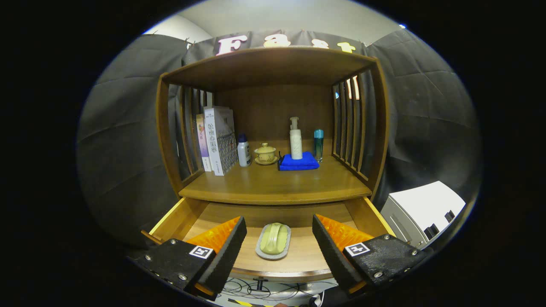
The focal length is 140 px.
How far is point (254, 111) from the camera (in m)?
0.567
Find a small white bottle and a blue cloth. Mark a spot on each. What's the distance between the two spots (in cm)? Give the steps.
Small white bottle: at (243, 148), depth ~ 48.5 cm
Blue cloth: at (291, 164), depth ~ 46.4 cm
Gap across the image ~ 17.7 cm
Depth gap = 48.5 - 46.4 = 2.1 cm
Straight-line distance = sqrt(gap across the image**2 + depth gap**2) = sqrt(17.7**2 + 2.1**2) = 17.8 cm
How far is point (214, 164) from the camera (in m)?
0.430
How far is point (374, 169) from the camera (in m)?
0.275
